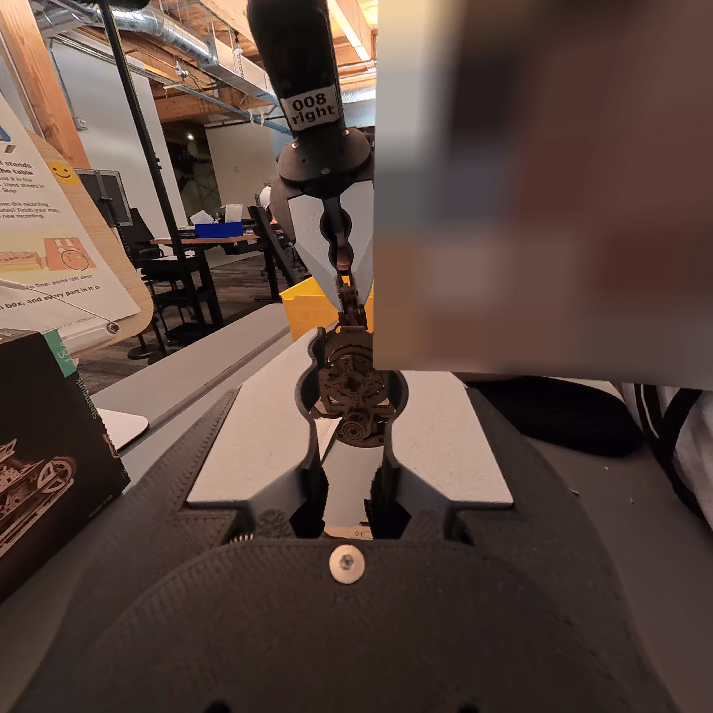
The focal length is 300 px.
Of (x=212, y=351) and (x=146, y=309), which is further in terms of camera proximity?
(x=212, y=351)

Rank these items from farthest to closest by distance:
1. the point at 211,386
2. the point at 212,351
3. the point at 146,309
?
the point at 212,351 > the point at 211,386 > the point at 146,309

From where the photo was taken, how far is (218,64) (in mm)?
3633

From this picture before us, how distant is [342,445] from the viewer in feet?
1.123

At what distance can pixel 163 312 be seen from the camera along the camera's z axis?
3342 millimetres

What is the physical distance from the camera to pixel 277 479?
68mm

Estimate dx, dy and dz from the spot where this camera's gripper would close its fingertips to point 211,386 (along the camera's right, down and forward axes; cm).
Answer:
(-22.9, 6.2, 32.3)

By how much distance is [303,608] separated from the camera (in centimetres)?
4.5

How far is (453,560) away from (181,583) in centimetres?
4.5

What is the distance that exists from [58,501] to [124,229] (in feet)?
11.225

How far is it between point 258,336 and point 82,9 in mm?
3744

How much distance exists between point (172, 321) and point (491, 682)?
3573 millimetres

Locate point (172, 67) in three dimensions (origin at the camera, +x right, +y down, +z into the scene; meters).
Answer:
(-2.801, -4.398, 4.545)

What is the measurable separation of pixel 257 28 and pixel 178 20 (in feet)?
20.143

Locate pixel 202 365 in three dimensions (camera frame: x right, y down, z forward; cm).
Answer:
(-27.8, 1.7, 54.2)

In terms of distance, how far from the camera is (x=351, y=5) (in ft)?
12.622

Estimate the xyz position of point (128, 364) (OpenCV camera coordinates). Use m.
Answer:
(-1.696, 0.057, 2.223)

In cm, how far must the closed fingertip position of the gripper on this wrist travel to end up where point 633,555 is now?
27.3

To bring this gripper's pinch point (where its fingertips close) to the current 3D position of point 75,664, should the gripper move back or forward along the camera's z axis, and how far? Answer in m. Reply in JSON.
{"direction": "back", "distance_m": 0.109}

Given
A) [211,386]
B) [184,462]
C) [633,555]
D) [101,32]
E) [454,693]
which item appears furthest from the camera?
[101,32]

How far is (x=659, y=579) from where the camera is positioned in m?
0.209

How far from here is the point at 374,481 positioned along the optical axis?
0.950ft

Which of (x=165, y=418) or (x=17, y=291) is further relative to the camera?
(x=165, y=418)

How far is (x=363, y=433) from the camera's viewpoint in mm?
155

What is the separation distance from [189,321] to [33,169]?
308.0 centimetres

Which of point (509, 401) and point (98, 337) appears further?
point (509, 401)

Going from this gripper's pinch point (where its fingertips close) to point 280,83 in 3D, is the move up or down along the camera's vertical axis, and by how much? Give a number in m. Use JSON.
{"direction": "up", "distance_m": 0.163}
